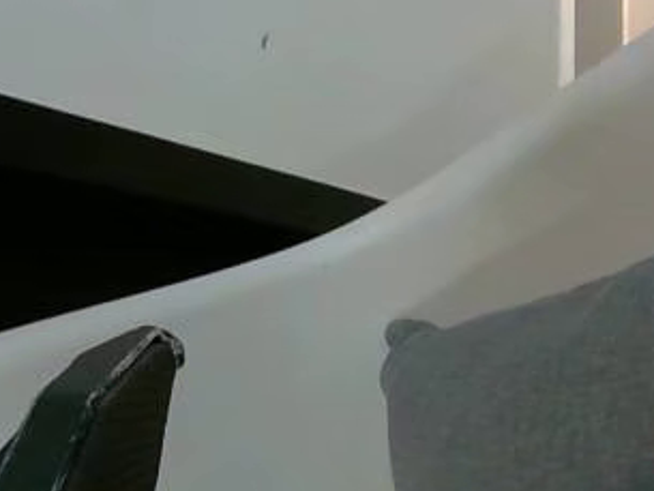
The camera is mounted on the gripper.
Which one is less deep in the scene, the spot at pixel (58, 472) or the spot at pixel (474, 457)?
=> The spot at pixel (58, 472), by the look of it.
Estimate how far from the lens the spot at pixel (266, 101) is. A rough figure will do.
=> About 60 cm.
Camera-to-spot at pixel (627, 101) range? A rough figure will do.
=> Roughly 40 cm from the viewpoint.
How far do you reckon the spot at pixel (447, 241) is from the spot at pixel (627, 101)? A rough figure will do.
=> Roughly 12 cm in a straight line.
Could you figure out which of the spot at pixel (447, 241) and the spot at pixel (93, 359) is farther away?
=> The spot at pixel (447, 241) is further away.
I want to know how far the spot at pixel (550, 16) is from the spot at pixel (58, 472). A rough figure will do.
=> My estimate is 83 cm.
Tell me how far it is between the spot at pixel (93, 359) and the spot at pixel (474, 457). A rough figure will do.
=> Straight line: 28 cm.
